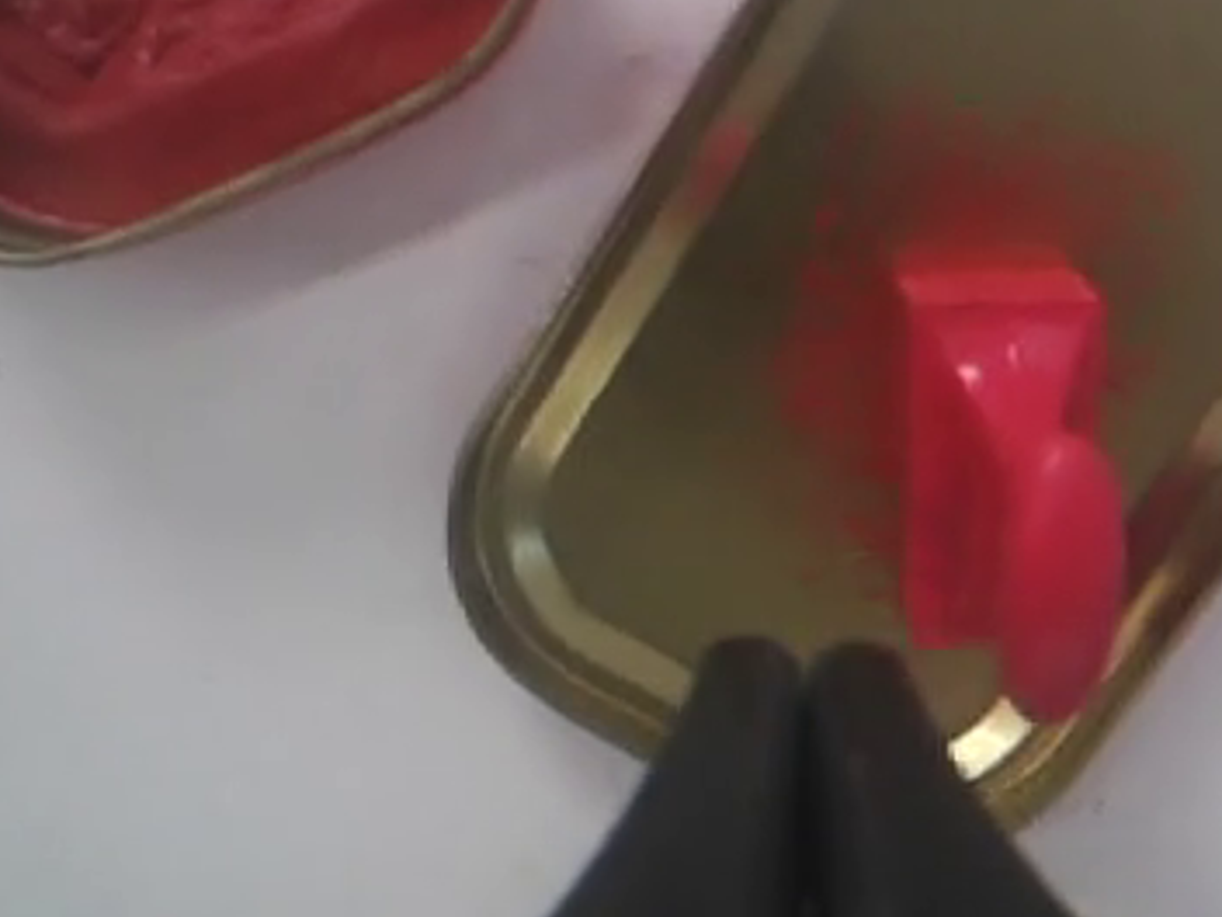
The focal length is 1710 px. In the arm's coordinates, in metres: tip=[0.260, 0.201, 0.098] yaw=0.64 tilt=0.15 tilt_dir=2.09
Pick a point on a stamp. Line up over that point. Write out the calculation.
Stamp: at (1001, 435)
Spot straight below the gripper: (772, 505)
Offset right in the image ≈ 0.021 m
Offset up in the image ≈ 0.019 m
Image right, in the arm's axes = (cos(yaw), sin(yaw)) = (cos(0.64), sin(0.64)) = (0.802, 0.597)
Image up, in the arm's axes = (-sin(yaw), cos(yaw)) = (-0.597, 0.802)
Move = offset right · image right + offset up · image up = 0.021 · (0.802, 0.597) + 0.019 · (-0.597, 0.802) = (0.005, 0.028) m
Target = tip + move = (0.260, 0.201) + (0.005, 0.028) = (0.265, 0.229) m
Length of the move = √(0.005² + 0.028²) = 0.028 m
Lined up before moving (within 0.02 m)? 0.028 ≥ 0.02, so no
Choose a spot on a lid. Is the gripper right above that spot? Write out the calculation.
Lid: at (1171, 1)
Spot straight below the gripper: (772, 505)
Offset right in the image ≈ 0.045 m
Offset up in the image ≈ 0.061 m
Image right, in the arm's axes = (cos(yaw), sin(yaw)) = (cos(0.64), sin(0.64)) = (0.802, 0.597)
Image up, in the arm's axes = (-sin(yaw), cos(yaw)) = (-0.597, 0.802)
Move = offset right · image right + offset up · image up = 0.045 · (0.802, 0.597) + 0.061 · (-0.597, 0.802) = (0.000, 0.076) m
Target = tip + move = (0.260, 0.201) + (0.000, 0.076) = (0.260, 0.277) m
Length of the move = √(0.000² + 0.076²) = 0.076 m
Lined up (within 0.02 m)? 0.076 ≥ 0.02, so no
